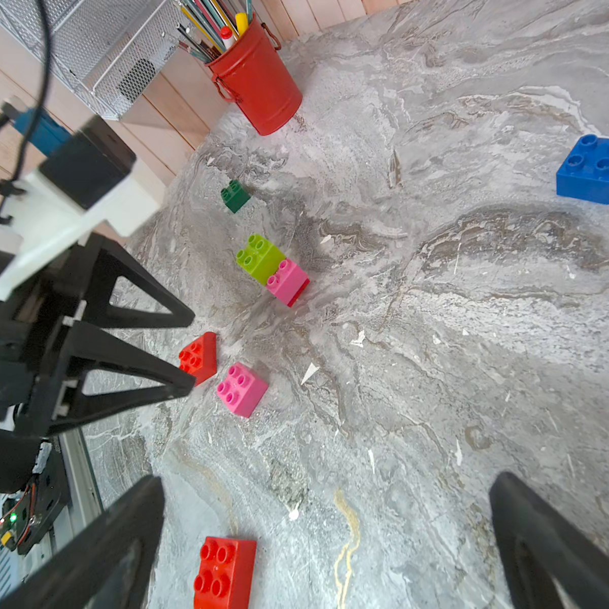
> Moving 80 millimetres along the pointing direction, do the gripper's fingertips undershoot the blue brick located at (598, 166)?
yes
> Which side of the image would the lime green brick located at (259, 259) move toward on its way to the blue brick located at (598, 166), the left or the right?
right
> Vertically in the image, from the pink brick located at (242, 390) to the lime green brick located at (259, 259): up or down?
up
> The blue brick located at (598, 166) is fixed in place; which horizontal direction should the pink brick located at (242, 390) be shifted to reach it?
right
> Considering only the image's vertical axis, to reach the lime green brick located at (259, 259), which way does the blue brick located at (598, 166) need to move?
down
